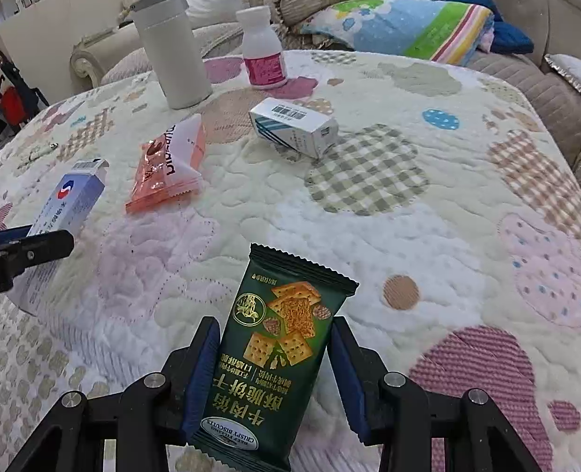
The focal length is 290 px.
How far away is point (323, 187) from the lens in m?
0.208

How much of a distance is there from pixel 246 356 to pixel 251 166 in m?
0.169

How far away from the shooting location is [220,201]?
0.213 meters

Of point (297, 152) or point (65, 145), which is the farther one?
point (65, 145)

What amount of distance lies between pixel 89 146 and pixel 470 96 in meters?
0.516

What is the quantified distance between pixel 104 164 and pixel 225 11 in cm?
160.0

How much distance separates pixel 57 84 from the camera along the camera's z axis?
3.560ft

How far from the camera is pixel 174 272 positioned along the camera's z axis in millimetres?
179

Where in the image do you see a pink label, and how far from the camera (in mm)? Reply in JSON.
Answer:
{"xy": [265, 71], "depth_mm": 307}

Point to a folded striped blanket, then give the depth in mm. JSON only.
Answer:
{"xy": [402, 29], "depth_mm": 649}

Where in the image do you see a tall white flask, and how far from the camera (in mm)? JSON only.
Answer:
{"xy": [172, 55], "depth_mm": 276}

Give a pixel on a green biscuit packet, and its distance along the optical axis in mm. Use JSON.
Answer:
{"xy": [280, 351], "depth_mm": 101}

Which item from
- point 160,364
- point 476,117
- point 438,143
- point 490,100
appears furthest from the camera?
point 490,100

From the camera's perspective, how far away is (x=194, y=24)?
126.7 cm

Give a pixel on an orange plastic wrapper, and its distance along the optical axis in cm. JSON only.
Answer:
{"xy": [172, 163], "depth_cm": 20.6}

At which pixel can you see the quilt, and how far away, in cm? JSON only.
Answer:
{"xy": [407, 224], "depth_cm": 17.9}

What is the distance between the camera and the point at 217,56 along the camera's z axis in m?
1.067

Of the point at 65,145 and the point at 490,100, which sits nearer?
the point at 490,100

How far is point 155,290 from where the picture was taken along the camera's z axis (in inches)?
6.78

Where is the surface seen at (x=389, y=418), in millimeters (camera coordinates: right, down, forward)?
(27, 47, 62)

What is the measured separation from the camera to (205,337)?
0.095 metres

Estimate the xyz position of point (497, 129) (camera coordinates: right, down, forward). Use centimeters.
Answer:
(22.3, -11.6, 23.7)

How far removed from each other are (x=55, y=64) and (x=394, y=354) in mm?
1944
